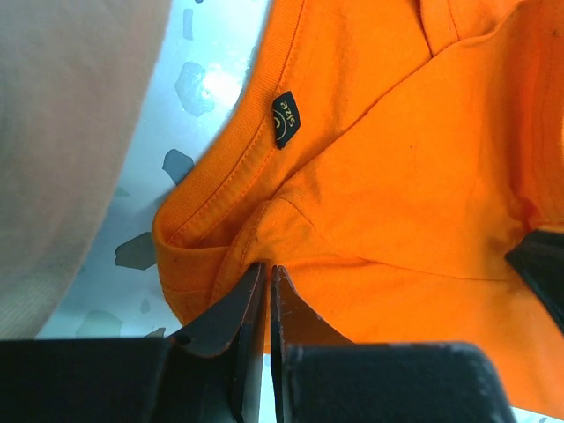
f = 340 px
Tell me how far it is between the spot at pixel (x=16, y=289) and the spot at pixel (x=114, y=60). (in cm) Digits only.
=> 8.6
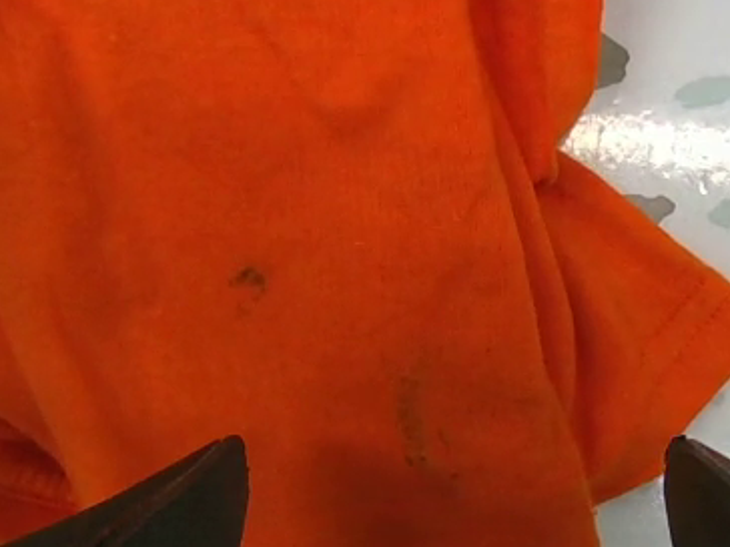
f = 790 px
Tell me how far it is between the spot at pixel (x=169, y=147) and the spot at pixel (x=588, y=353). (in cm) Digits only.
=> 10.0
